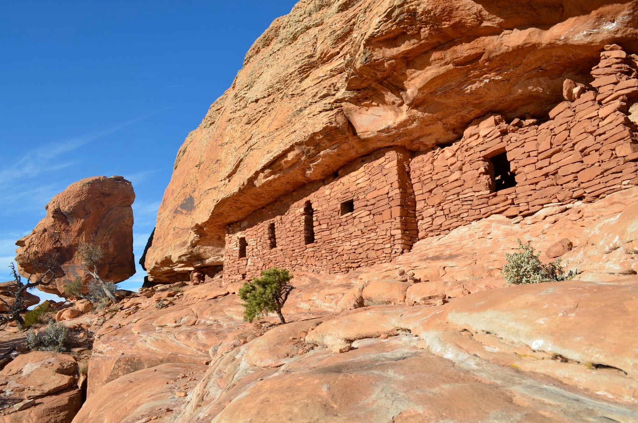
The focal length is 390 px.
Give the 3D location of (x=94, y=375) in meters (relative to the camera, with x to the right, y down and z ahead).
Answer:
(-5.10, 3.73, 8.89)

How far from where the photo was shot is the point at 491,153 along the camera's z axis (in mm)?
7345

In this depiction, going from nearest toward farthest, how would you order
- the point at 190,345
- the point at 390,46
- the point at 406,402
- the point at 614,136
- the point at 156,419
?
the point at 406,402
the point at 156,419
the point at 614,136
the point at 390,46
the point at 190,345

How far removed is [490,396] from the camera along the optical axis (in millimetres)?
1940

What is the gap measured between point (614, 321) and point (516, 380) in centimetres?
62

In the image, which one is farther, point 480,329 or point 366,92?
point 366,92

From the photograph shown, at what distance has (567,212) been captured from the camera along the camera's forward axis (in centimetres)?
605

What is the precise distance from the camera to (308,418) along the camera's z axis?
2049 mm

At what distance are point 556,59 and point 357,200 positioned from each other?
4.60m

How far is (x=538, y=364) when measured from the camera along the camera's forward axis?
2.22 metres

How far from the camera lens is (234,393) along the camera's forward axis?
3620 millimetres

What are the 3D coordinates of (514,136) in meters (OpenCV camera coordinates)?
(3.50, -1.35, 7.06)

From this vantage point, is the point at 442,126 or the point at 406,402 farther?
the point at 442,126

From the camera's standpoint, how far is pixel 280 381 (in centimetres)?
263

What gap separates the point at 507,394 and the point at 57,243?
2751 cm

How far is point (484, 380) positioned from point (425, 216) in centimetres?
621

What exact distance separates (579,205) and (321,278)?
5.34m

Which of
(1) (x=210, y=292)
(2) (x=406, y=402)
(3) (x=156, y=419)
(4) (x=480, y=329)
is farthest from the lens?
(1) (x=210, y=292)

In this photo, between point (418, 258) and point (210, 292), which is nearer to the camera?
point (418, 258)

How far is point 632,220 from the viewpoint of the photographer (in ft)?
11.4

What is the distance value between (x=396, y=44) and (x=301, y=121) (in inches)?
117

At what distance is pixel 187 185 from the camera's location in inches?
574

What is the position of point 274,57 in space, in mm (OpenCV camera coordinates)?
(-1218, -4149, 10600)
